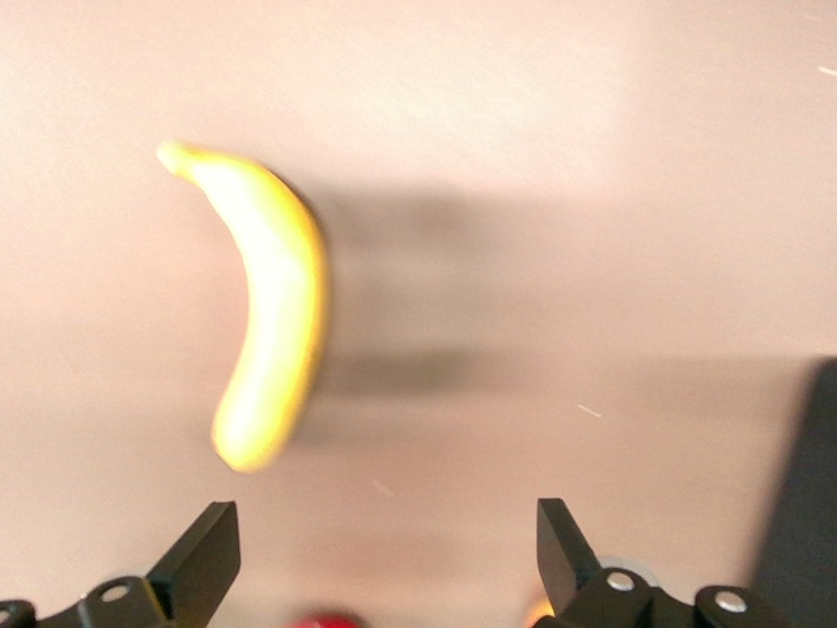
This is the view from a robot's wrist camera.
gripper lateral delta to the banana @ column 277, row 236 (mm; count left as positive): 65
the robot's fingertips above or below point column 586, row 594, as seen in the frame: above
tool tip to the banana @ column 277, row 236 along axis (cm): 10.8
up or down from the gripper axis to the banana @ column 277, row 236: up
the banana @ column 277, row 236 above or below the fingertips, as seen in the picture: above
